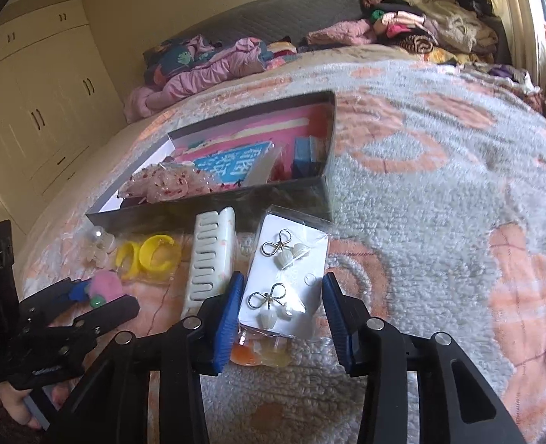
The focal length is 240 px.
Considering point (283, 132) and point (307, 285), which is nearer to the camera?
point (307, 285)

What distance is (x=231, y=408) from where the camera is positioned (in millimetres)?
93

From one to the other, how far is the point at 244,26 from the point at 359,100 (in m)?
1.900

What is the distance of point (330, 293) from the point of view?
9.9 centimetres

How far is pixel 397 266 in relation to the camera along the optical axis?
0.118 meters

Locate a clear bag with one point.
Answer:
(151, 259)

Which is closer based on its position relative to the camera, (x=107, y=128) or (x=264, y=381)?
(x=264, y=381)

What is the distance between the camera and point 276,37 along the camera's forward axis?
1494 millimetres

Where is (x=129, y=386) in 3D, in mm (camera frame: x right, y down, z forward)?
(-43, 49, 47)

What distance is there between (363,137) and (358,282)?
166 millimetres

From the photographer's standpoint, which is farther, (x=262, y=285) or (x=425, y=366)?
(x=262, y=285)

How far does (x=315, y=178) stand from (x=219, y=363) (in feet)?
0.346

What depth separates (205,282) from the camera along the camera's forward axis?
12.4 cm

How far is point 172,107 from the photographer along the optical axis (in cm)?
119.6

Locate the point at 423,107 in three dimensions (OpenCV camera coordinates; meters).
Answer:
(0.209, -0.161, 0.253)

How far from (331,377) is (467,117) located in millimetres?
331

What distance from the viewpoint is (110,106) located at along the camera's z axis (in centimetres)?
209.2

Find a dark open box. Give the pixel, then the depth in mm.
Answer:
(208, 204), 163 mm

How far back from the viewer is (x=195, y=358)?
0.064 meters
